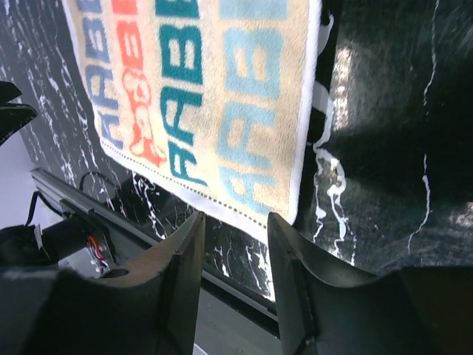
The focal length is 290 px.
Input: How far to go forward till I'm level with the towel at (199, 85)?
Output: Approx. 9.1cm
Input: so is the towel left of the tool tip or what
(yes/no)
Output: Yes
